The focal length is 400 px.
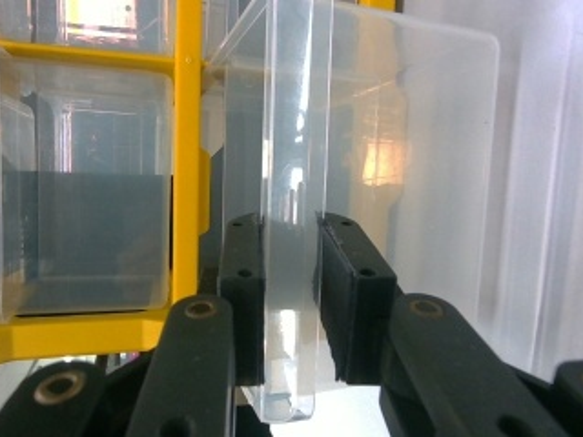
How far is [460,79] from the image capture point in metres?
0.178

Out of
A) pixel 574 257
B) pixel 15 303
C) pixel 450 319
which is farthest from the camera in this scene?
pixel 15 303

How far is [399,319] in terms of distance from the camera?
0.234ft

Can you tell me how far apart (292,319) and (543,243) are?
10.6cm

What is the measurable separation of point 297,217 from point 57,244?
14.1 centimetres

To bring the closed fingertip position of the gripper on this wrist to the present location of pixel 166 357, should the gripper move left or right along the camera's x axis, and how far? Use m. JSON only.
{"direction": "left", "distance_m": 0.018}

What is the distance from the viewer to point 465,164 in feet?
0.585

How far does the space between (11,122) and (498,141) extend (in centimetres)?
19.9

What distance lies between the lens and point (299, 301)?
88 millimetres

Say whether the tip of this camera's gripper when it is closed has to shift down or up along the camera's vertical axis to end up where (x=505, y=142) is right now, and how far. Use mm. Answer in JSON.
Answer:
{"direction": "up", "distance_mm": 37}

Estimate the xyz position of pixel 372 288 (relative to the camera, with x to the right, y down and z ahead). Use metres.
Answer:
(0.015, 0.013, 0.075)

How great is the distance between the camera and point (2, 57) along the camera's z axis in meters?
0.152

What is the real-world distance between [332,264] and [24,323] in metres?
0.153

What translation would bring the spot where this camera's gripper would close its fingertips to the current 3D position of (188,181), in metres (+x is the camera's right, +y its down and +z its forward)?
(-0.048, -0.025, 0.067)

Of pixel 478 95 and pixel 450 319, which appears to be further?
pixel 478 95

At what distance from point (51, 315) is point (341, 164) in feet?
0.506

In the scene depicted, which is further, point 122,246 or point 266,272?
point 122,246

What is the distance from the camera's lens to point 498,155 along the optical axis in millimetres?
163

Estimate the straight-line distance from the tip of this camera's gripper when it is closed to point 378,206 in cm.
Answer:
9.7

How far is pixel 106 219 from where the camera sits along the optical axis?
0.592 feet

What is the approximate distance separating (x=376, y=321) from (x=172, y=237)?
136mm

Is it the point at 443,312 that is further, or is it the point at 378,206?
the point at 378,206

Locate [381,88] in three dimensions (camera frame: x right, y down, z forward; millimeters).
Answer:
(40, -59, 182)

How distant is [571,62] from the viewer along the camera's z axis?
13.7 centimetres

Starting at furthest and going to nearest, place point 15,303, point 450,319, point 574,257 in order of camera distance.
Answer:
1. point 15,303
2. point 574,257
3. point 450,319

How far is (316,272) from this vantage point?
0.089m

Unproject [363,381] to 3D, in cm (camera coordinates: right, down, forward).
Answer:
(1.4, 3.2, 8.0)
